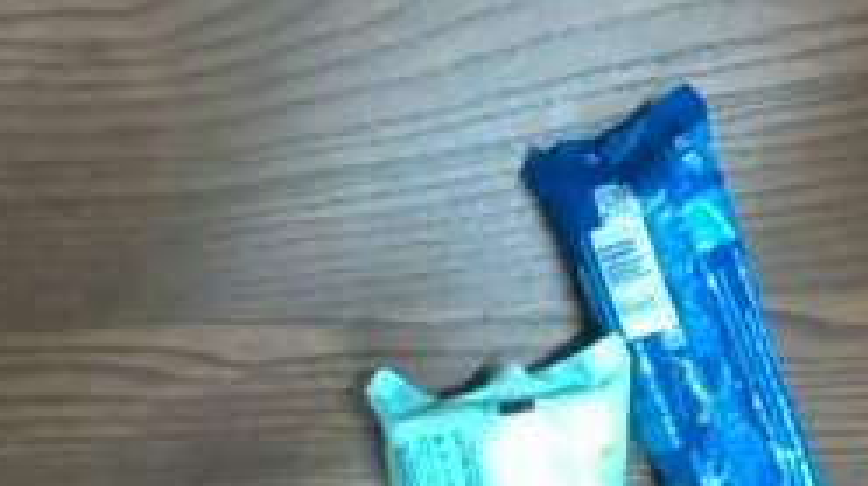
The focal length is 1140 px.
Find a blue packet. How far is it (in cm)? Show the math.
Pixel: (628, 187)
Endpoints: (638, 431), (784, 381)
Apparent size = √((784 − 638)² + (431 − 381)²) = 154 px
Physical size ≈ 4.8 cm
Distance = focal length × physical size / apparent size = 1140 × 4.8 / 154 = 35.5 cm
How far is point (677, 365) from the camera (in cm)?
35.1
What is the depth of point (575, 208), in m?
0.357
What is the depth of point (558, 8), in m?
0.379
